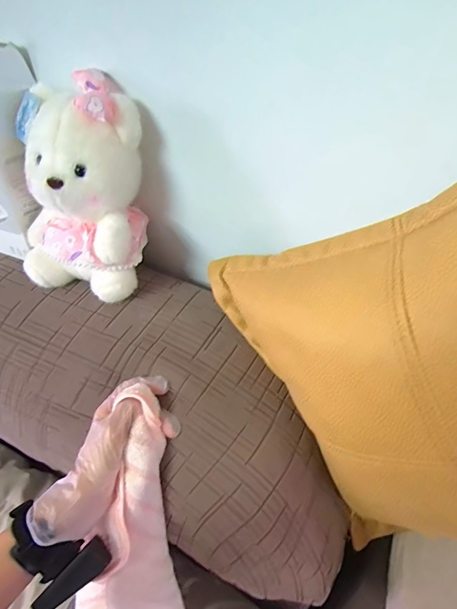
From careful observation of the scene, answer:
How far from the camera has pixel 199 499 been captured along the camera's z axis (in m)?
0.376

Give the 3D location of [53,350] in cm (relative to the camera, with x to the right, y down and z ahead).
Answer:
(-20.2, 5.4, 42.9)

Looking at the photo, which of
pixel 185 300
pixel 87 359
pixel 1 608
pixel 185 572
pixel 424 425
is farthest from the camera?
pixel 185 572

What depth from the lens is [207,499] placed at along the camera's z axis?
0.374 metres

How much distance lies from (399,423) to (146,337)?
0.905 feet

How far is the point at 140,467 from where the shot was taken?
371 millimetres

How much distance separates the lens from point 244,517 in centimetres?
37.0

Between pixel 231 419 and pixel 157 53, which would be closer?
pixel 231 419

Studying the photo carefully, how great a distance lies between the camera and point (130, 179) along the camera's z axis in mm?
425

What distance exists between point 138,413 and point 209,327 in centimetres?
12.8

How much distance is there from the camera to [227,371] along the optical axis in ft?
1.377

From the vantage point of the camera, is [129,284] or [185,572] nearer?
[129,284]

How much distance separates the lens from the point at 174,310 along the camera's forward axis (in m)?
0.460

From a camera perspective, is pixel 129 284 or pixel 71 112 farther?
pixel 129 284

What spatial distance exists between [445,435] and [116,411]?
11.44 inches

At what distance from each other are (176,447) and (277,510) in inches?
4.77

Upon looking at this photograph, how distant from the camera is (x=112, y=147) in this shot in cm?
37.8

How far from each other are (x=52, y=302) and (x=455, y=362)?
424 mm

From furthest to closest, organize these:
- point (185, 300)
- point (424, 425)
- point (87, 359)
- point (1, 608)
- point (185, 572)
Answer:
1. point (185, 572)
2. point (185, 300)
3. point (87, 359)
4. point (1, 608)
5. point (424, 425)

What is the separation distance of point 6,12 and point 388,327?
21.56 inches

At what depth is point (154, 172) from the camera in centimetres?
47.7

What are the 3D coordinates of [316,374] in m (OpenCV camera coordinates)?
(0.076, 0.061, 0.321)

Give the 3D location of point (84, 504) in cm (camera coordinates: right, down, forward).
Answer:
(-13.5, 18.7, 34.9)
